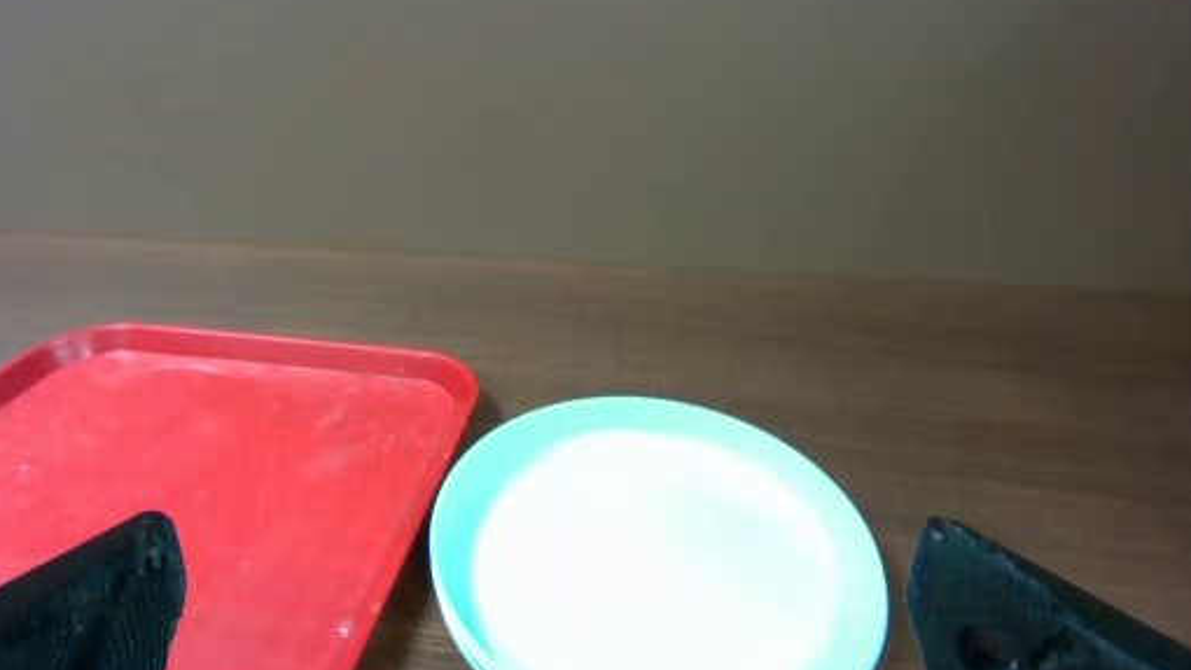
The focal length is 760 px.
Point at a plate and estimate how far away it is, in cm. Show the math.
Position in the image: (655, 556)
Edge pixels: (430, 546), (874, 546)
Span in pixels = 874 - 430 = 444 px
Real span ≈ 18.2 cm
Depth = focal length · real span / span in pixels = 760 · 18.2 / 444 = 31.2 cm
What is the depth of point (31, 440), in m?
0.412
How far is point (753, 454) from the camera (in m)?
0.370
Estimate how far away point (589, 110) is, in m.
0.585
